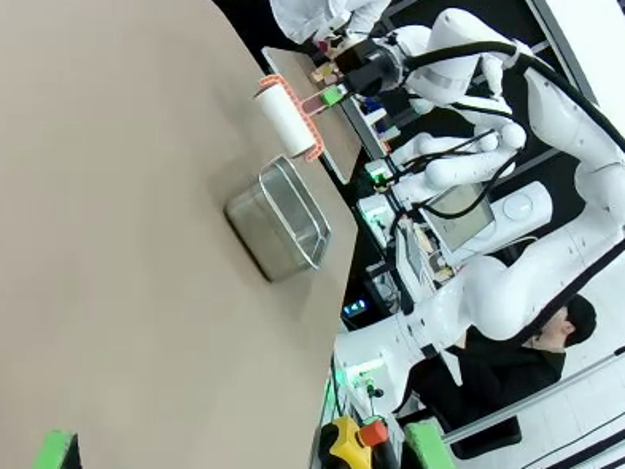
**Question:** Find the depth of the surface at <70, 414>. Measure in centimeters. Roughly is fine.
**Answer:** 29

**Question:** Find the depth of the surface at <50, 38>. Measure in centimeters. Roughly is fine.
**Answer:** 47

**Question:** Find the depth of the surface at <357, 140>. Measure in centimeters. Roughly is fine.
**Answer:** 296

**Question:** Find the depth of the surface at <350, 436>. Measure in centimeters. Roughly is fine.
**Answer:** 89

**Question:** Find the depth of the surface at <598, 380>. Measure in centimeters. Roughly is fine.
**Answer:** 324

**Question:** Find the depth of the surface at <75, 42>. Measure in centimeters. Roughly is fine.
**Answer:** 52

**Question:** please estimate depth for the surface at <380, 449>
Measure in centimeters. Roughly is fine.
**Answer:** 102

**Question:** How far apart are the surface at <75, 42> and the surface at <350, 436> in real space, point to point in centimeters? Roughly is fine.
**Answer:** 70

